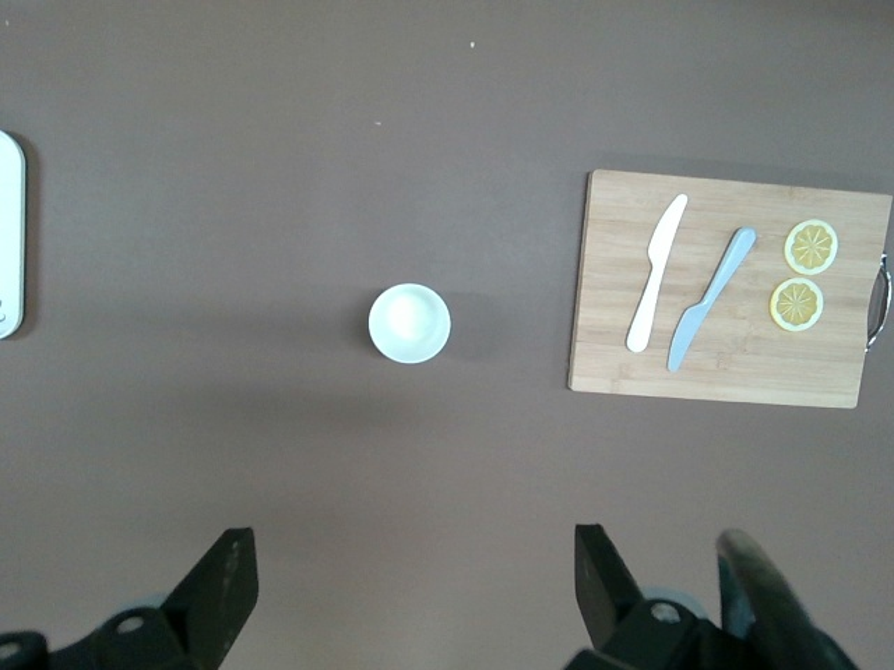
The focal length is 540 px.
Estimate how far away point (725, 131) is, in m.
0.575
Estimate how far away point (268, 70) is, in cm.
55.7
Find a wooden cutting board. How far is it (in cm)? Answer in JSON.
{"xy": [743, 359], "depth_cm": 59.0}
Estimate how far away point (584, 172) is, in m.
0.577
